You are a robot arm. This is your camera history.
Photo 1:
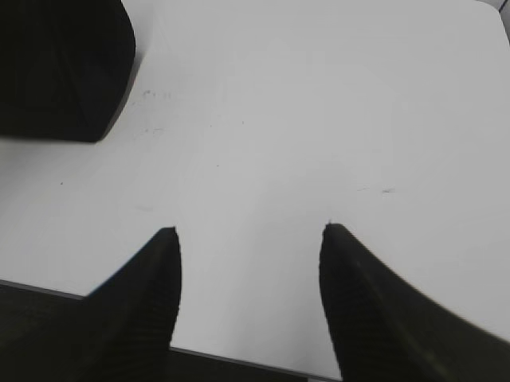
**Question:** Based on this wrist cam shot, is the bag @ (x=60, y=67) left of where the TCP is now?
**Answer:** yes

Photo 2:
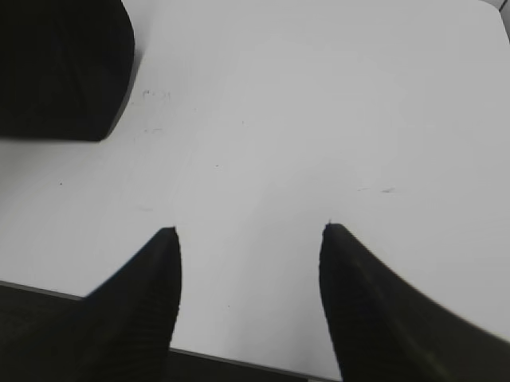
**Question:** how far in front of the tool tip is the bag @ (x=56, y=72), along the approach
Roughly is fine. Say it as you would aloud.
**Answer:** nine inches

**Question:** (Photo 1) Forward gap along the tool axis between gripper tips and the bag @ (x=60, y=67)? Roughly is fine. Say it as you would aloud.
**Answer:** nine inches

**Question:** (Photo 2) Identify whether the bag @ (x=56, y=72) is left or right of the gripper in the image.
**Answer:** left

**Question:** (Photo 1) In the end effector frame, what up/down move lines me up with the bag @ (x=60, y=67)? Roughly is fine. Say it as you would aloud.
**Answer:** one inch up

